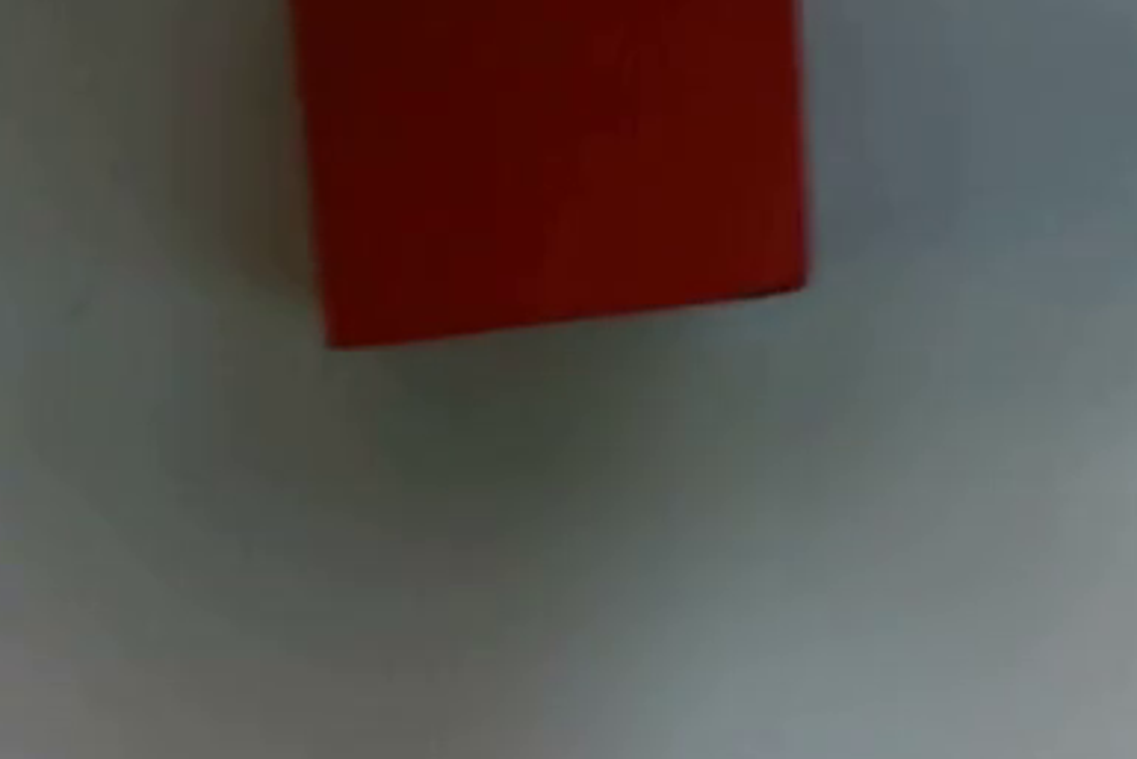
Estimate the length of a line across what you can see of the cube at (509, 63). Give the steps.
Actual size ~ 5.0 cm
Edge pixels: (295, 89), (800, 30)
Size in the image = sqrt((800 - 295)**2 + (89 - 30)**2) = 508 px
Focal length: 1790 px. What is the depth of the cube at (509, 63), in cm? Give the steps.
Depth = focal length * actual size / size in the image = 1790 * 5.0 / 508 = 17.6 cm
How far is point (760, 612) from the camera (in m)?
0.236
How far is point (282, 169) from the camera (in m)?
0.230
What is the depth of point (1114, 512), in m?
0.235
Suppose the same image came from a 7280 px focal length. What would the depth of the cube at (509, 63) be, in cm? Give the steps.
Depth = focal length * actual size / size in the image = 7280 * 5.0 / 508 = 71.7 cm
